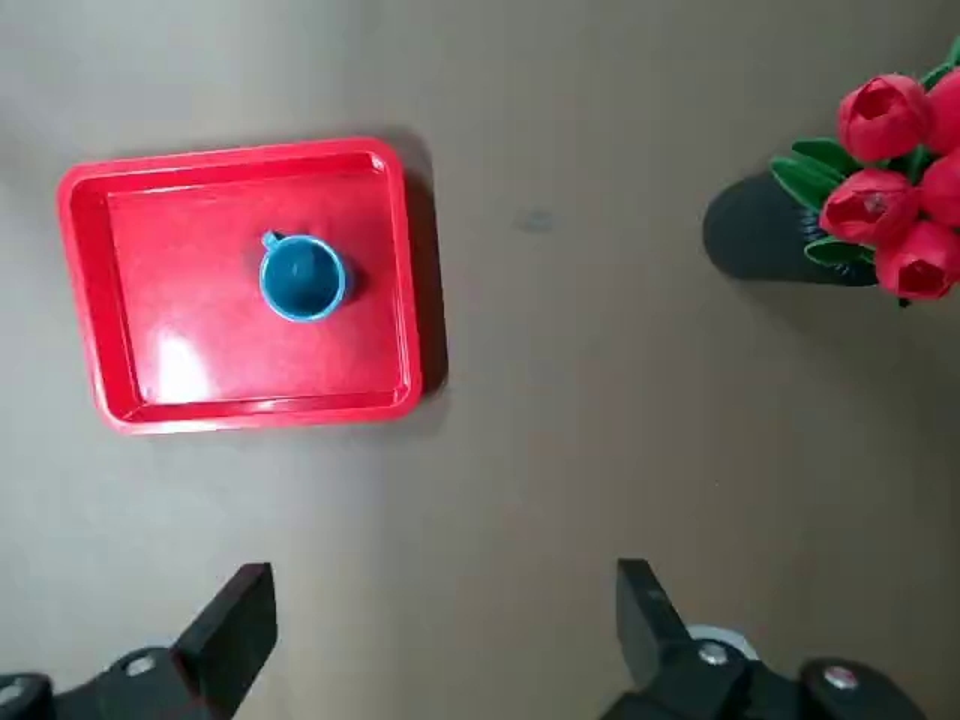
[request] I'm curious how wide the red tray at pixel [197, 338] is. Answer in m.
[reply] 0.356 m
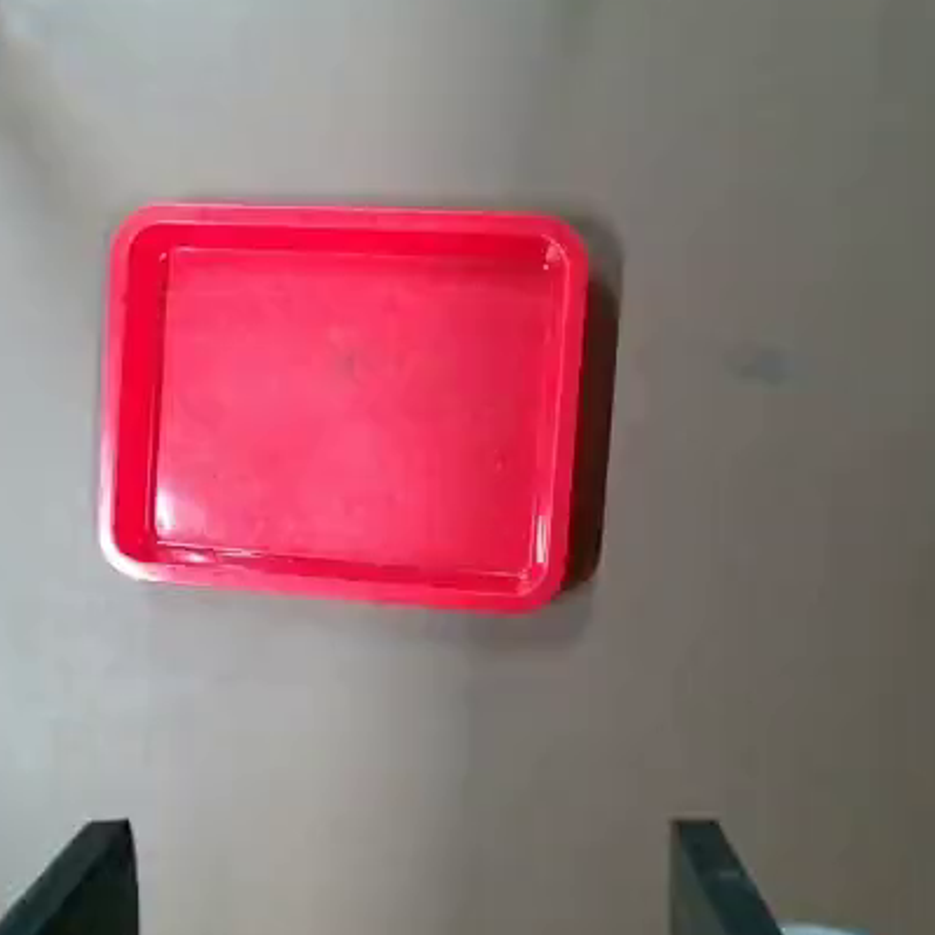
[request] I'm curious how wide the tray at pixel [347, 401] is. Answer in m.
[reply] 0.356 m
